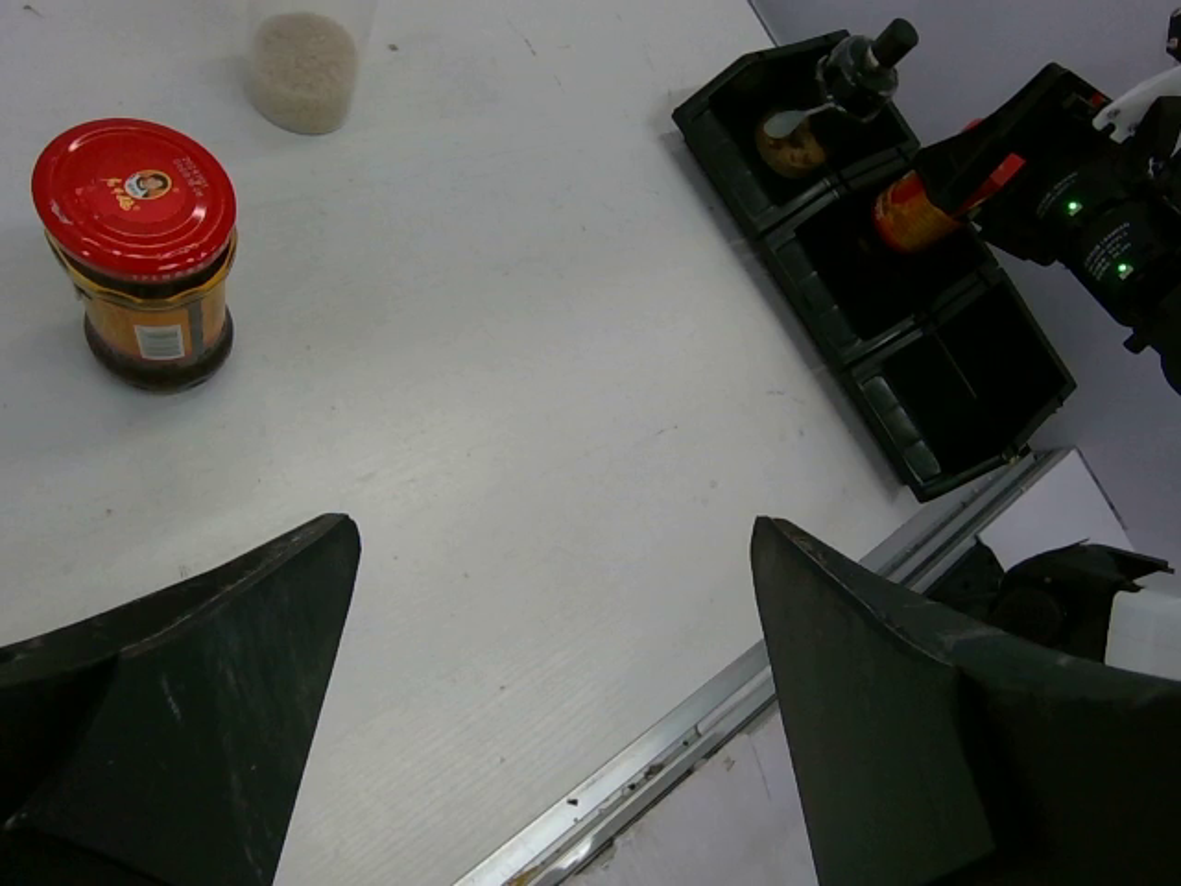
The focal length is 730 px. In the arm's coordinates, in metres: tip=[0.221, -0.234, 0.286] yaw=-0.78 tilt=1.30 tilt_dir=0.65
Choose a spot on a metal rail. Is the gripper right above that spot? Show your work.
Metal rail: pixel (739, 693)
Going straight down, the gripper lands at: (335, 656)
Offset right in the image ≈ 0.253 m
Offset up in the image ≈ -0.010 m
Image right, in the arm's axes = (cos(yaw), sin(yaw)) = (cos(-0.78), sin(-0.78)) = (0.711, -0.703)
Image up, in the arm's axes = (-sin(yaw), cos(yaw)) = (0.703, 0.711)
Move = offset right · image right + offset up · image up = 0.253 · (0.711, -0.703) + (-0.010) · (0.703, 0.711) = (0.173, -0.185) m
Target = tip + move = (0.221, -0.234) + (0.173, -0.185) = (0.394, -0.419) m
Distance to move = √(0.173² + (-0.185)²) = 0.253 m
Lined up (within 0.02 m)? 0.253 ≥ 0.02, so no
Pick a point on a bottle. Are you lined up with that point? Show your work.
Bottle: pixel (135, 250)
Going straight down, the gripper lands at: (335, 656)
Offset right in the image ≈ -0.108 m
Offset up in the image ≈ 0.124 m
Image right, in the arm's axes = (cos(yaw), sin(yaw)) = (cos(-0.78), sin(-0.78)) = (0.711, -0.703)
Image up, in the arm's axes = (-sin(yaw), cos(yaw)) = (0.703, 0.711)
Move = offset right · image right + offset up · image up = -0.108 · (0.711, -0.703) + 0.124 · (0.703, 0.711) = (0.010, 0.164) m
Target = tip + move = (0.221, -0.234) + (0.010, 0.164) = (0.231, -0.070) m
Distance to move = √(0.010² + 0.164²) = 0.164 m
Lined up (within 0.02 m)? 0.164 ≥ 0.02, so no
